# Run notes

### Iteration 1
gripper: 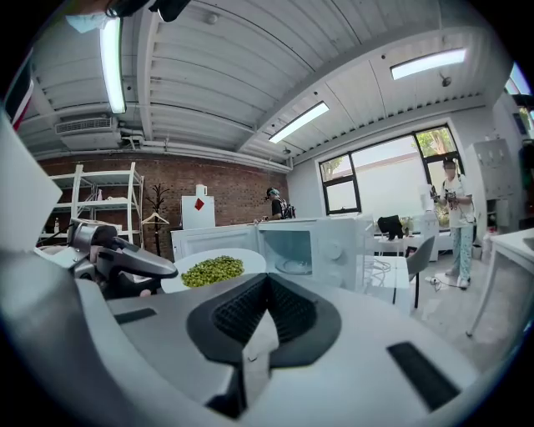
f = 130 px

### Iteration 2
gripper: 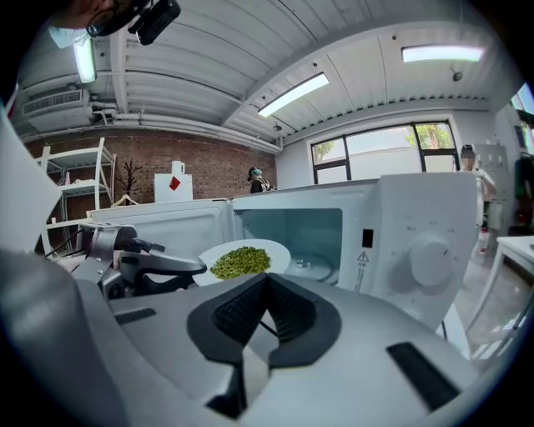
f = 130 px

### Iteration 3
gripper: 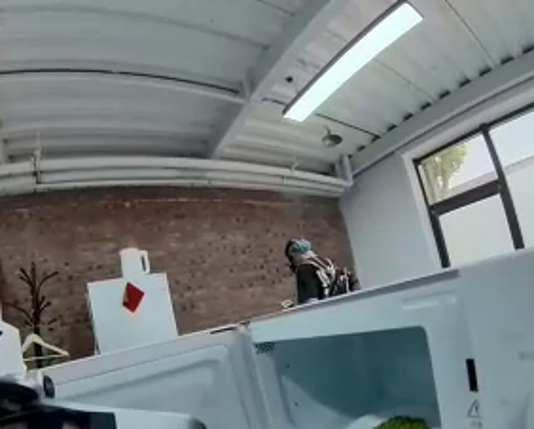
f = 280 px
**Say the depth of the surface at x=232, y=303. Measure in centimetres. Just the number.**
265

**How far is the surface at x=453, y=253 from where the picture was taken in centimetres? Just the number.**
257

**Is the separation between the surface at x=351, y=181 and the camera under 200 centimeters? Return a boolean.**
False

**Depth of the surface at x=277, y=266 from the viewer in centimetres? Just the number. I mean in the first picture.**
49

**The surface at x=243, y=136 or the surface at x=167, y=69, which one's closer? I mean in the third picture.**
surface at x=167, y=69

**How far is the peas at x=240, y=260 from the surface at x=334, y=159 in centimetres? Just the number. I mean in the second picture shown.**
306

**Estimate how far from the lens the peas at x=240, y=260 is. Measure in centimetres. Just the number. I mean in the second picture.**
17

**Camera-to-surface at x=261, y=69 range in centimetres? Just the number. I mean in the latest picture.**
206

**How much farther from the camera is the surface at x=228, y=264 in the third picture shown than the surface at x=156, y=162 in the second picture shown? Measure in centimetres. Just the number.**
108

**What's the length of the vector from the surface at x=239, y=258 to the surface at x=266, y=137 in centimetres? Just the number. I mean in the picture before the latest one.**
347

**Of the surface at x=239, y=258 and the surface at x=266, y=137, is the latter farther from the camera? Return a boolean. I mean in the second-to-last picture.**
True

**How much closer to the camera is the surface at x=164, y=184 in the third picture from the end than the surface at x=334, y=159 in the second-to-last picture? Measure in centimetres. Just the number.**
47

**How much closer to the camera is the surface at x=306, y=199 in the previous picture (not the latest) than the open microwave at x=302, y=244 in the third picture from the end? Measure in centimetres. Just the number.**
48

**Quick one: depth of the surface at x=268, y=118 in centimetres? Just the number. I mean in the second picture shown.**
223

